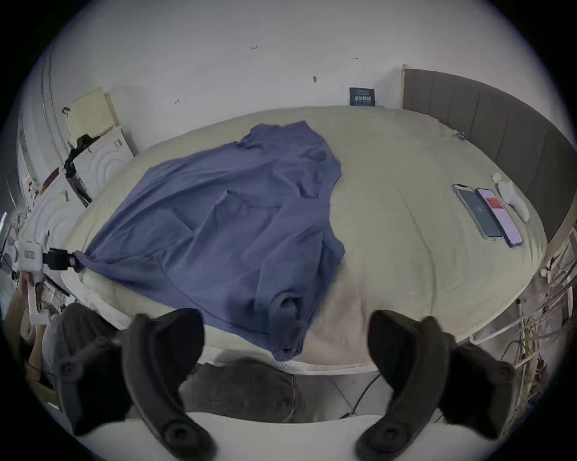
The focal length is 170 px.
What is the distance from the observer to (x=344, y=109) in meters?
0.72

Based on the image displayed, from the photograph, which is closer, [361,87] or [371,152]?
[371,152]

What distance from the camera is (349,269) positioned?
19.2 centimetres

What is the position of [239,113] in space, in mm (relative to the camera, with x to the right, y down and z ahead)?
(-333, -804, 966)

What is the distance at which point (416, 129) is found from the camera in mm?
441

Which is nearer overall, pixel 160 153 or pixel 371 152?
pixel 371 152

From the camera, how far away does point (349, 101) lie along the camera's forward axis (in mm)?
869

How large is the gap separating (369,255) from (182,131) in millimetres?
1482

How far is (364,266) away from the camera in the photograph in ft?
0.63

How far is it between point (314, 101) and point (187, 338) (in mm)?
1245

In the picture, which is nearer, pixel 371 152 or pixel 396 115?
pixel 371 152

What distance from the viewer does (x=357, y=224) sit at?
229mm

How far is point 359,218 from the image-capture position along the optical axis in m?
0.23

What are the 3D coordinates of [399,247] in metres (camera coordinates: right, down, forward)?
(0.148, 0.022, 0.197)

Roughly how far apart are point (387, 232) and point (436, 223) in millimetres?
100

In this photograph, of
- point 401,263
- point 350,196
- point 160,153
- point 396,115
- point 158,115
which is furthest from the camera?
point 158,115

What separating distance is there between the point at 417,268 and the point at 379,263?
55 millimetres

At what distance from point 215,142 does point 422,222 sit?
2.170 ft

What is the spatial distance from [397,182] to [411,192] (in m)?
0.03

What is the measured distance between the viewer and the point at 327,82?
2.581ft

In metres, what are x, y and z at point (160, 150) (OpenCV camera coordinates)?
(-0.764, -0.478, 0.758)

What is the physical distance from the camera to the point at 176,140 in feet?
2.76

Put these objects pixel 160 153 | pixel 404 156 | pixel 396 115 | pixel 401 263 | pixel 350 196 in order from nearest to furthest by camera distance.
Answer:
1. pixel 401 263
2. pixel 350 196
3. pixel 404 156
4. pixel 396 115
5. pixel 160 153
